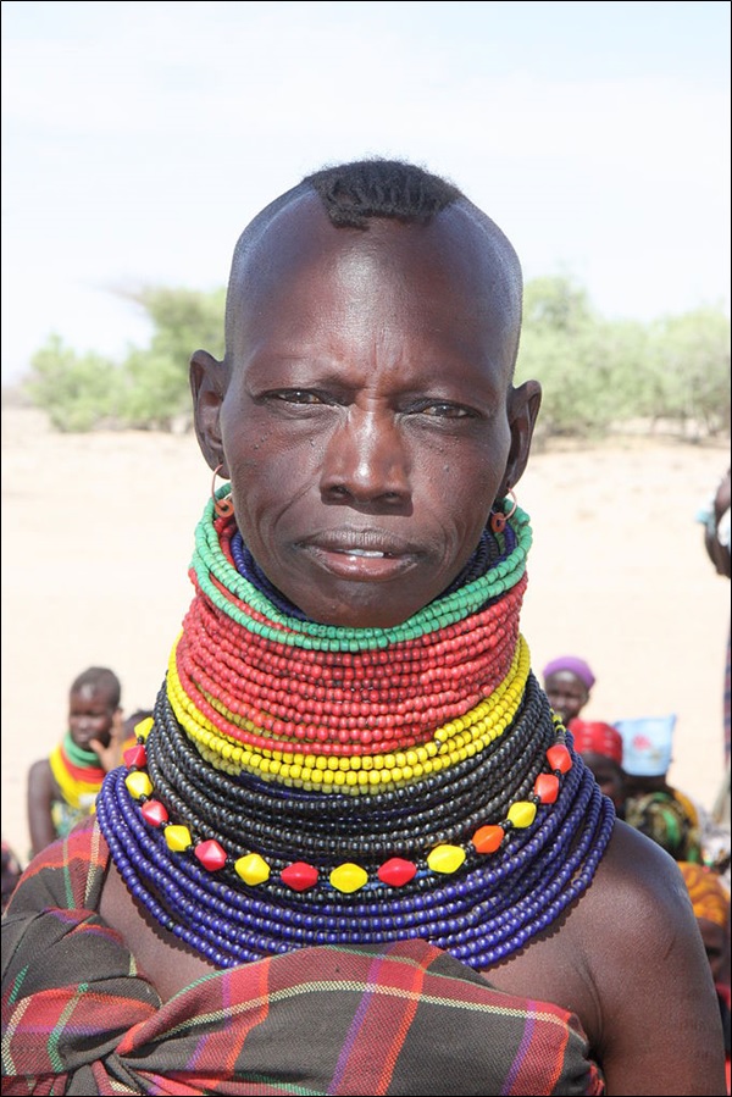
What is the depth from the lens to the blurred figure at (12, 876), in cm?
491.0
